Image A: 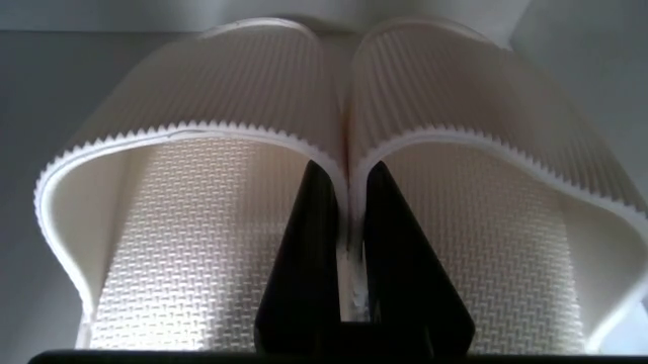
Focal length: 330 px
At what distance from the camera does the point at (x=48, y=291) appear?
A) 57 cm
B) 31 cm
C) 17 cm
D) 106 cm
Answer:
C)
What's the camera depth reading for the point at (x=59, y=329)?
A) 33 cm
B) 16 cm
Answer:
B)
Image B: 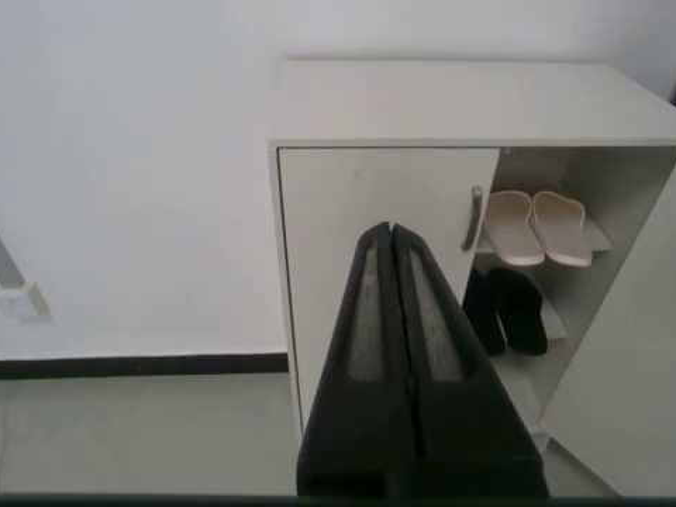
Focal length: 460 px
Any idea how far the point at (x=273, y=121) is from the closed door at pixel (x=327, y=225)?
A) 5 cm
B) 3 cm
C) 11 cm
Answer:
C)
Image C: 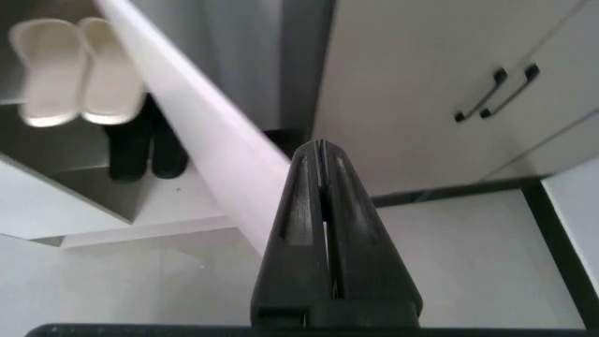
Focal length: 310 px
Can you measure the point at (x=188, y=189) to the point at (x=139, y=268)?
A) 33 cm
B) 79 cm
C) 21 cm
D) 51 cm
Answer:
A)
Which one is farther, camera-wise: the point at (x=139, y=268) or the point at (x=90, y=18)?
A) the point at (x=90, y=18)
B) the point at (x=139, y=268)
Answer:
B)
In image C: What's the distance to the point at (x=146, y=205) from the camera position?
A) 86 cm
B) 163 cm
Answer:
A)
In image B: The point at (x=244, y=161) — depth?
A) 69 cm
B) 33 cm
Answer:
A)
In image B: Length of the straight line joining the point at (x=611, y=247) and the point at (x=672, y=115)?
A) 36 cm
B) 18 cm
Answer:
B)
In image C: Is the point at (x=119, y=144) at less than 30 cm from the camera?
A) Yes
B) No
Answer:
B)
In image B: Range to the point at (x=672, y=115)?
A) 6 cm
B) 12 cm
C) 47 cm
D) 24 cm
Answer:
C)
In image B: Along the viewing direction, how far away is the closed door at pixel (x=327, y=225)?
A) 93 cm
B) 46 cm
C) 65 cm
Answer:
B)
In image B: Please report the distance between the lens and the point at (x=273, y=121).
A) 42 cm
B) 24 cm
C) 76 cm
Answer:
A)
